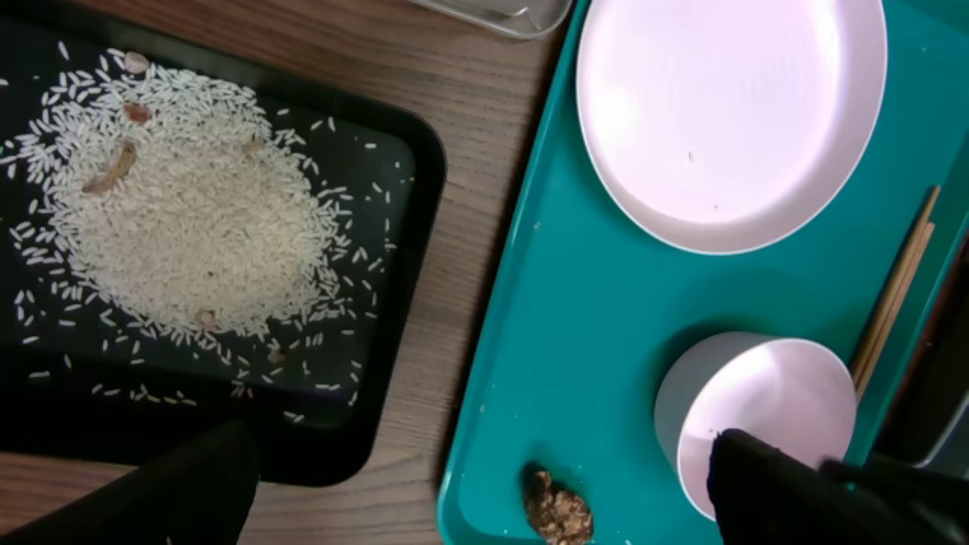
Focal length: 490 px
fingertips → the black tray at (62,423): 25.4 cm
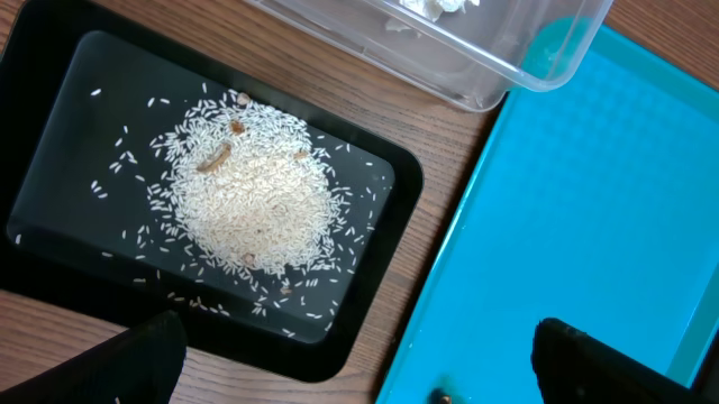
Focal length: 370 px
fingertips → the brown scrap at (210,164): 21.7 cm
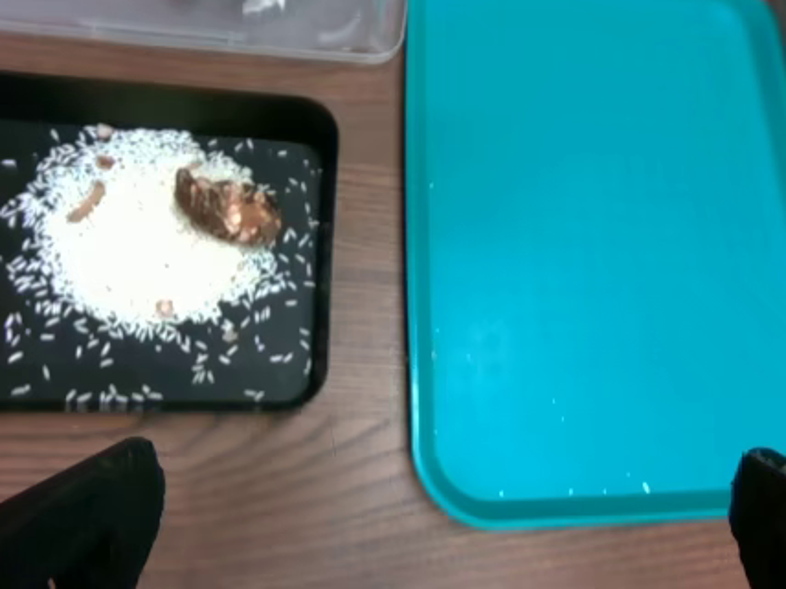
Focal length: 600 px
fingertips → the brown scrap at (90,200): 33.5 cm
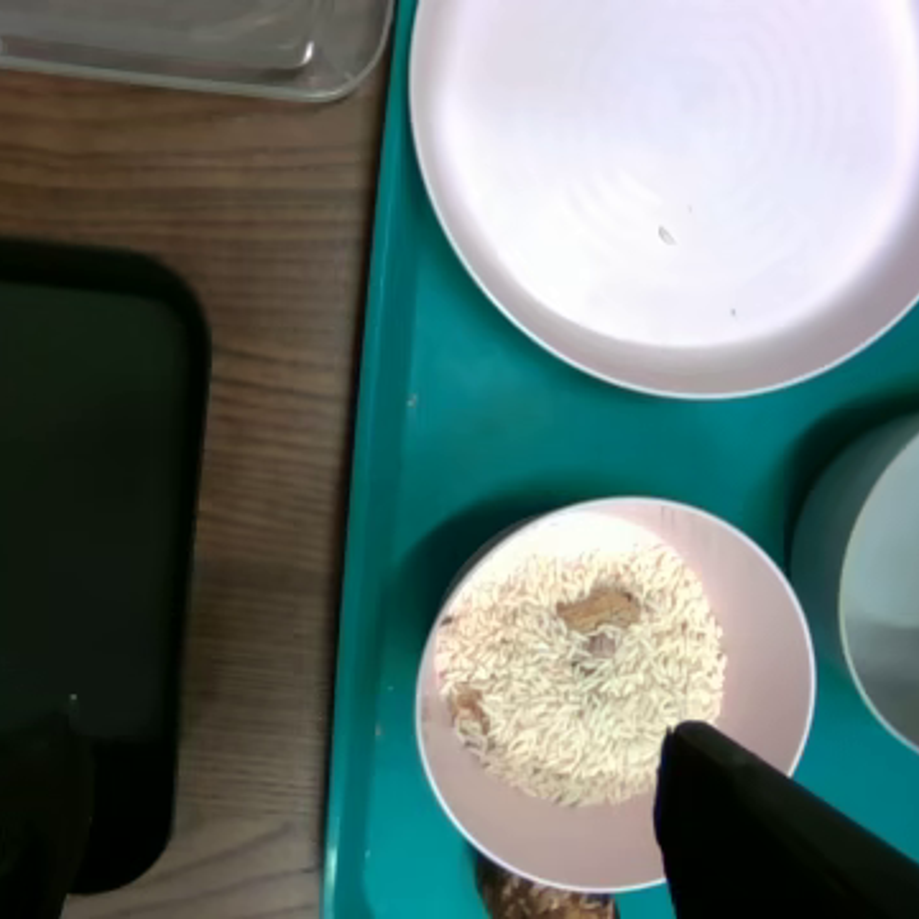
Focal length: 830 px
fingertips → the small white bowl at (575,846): 19.6 cm
